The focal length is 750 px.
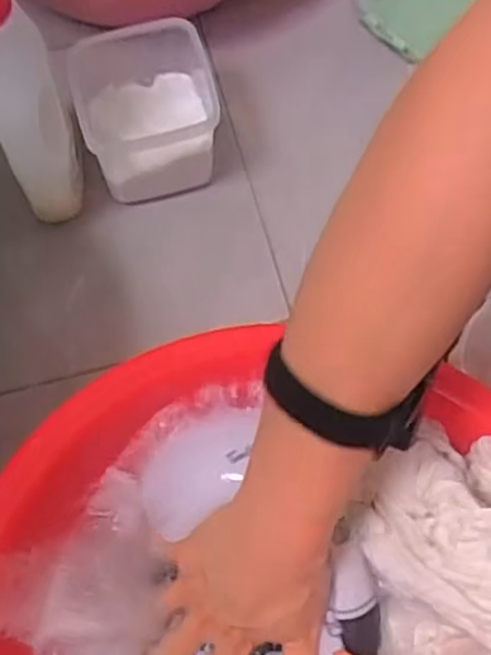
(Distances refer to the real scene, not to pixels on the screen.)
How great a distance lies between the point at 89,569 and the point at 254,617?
0.111 m

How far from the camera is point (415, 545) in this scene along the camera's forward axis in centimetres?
42.0

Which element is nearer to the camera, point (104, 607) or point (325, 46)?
point (104, 607)

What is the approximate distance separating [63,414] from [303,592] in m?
0.171

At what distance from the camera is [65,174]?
0.562 meters

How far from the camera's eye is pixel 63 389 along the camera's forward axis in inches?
22.07

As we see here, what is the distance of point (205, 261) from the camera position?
61.9 centimetres

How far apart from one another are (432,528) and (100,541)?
0.675ft

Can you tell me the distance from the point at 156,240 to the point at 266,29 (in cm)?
20.9

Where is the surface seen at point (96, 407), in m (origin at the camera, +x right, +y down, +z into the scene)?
(-0.089, 0.048, 0.442)

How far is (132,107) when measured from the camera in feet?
2.010

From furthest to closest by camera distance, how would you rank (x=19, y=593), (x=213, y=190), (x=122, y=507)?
(x=213, y=190), (x=122, y=507), (x=19, y=593)

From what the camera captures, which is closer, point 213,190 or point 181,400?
point 181,400

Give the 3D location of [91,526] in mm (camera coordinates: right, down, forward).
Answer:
(-99, 128, 469)

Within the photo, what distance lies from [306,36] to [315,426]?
430mm

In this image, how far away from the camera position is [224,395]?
472mm

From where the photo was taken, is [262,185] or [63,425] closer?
[63,425]

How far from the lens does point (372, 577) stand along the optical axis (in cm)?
44.4

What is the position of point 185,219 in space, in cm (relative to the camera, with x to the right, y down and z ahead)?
(-4.9, -8.5, 61.2)

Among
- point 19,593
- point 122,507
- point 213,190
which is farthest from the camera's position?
point 213,190

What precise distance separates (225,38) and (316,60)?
80 mm

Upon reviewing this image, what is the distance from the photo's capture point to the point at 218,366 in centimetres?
45.8

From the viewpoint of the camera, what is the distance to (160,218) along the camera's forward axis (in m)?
0.611
